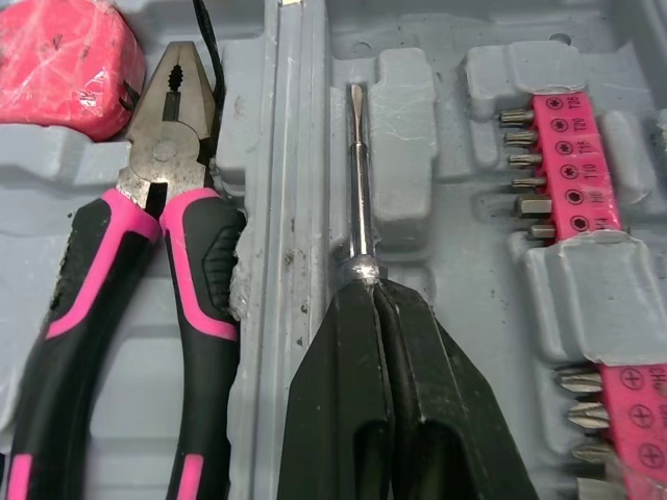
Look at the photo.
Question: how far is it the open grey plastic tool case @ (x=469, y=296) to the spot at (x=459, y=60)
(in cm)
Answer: Approx. 8.6 centimeters

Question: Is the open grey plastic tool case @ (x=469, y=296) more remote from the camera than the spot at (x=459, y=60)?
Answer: No

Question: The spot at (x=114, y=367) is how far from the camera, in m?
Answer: Approx. 0.109 meters

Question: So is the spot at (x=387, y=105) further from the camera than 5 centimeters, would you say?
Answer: Yes

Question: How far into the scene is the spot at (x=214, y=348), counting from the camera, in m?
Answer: Approx. 0.104 meters

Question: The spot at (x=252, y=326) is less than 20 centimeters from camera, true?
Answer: Yes

